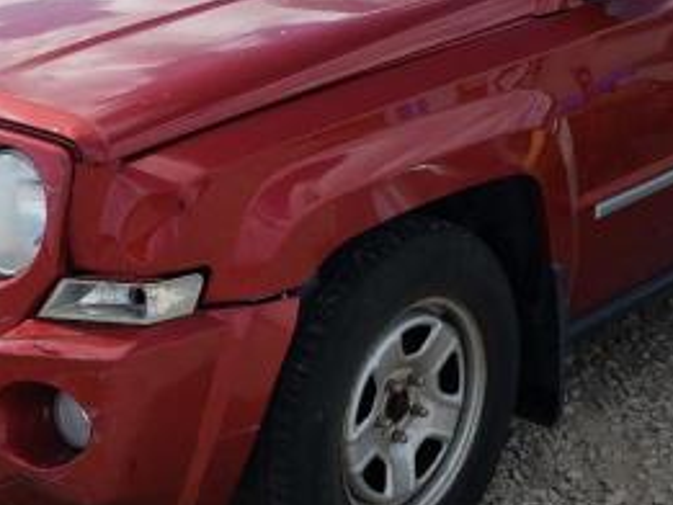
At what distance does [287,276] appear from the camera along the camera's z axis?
2430 mm

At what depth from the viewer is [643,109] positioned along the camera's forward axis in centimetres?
331

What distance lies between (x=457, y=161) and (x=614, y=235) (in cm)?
79

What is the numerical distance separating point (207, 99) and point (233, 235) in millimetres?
255

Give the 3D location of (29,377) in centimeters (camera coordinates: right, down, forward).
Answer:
(-53, 22, 228)

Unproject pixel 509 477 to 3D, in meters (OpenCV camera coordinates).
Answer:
(0.44, 0.57, 3.47)

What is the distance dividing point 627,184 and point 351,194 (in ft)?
3.54

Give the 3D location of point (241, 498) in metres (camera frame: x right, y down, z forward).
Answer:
(-0.19, 0.49, 2.69)

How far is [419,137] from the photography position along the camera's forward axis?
8.71 feet

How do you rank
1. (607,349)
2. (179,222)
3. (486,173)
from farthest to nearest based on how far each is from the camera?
(607,349), (486,173), (179,222)

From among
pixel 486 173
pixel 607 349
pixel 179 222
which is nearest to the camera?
pixel 179 222

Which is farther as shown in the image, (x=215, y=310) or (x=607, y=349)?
(x=607, y=349)

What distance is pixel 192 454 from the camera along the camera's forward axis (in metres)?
2.42

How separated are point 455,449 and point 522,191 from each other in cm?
60

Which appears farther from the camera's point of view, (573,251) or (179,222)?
(573,251)

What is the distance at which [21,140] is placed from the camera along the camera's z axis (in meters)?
2.29

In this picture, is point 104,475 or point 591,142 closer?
point 104,475

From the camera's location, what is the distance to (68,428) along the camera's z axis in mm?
2380

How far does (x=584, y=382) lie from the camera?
13.1 ft

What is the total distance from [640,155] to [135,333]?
61.7 inches

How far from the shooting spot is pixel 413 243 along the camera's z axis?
8.82ft

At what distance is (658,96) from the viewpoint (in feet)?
11.0

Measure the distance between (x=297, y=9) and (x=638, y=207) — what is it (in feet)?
3.69
